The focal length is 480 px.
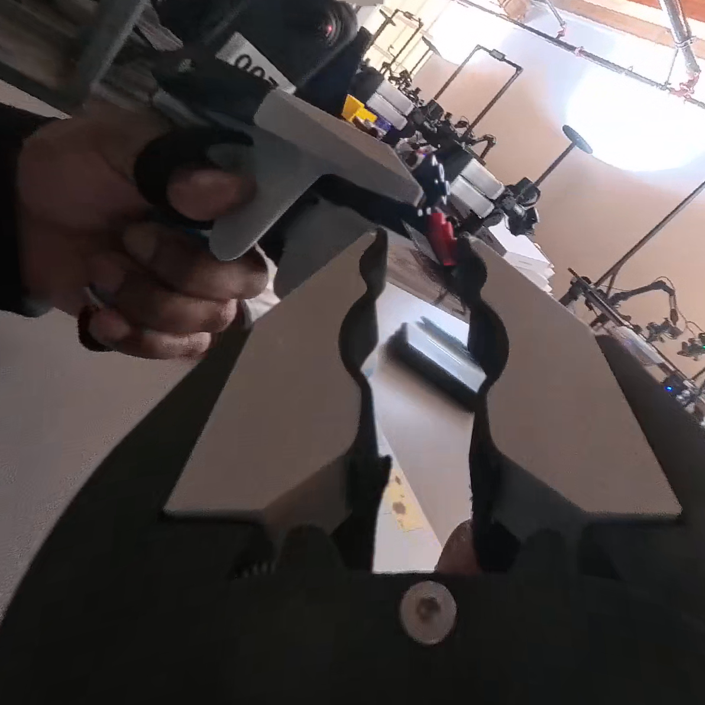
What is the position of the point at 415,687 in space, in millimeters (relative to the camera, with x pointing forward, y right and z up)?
(50, 7, -31)

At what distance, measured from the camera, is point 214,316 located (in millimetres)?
217

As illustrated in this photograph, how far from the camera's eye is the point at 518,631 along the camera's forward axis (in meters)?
0.052

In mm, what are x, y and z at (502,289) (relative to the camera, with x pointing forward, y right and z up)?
(104, 35, 15)

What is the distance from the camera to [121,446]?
3.19 inches

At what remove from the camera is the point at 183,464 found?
0.077m

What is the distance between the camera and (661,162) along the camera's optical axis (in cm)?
370.1

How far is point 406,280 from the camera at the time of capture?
238.1cm

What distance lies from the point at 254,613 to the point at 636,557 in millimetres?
45

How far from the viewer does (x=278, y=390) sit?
8.6 cm

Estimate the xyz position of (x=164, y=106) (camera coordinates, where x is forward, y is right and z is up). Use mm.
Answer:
(192, -73, 100)

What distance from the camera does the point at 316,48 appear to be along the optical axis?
0.231 metres

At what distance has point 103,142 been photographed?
186mm
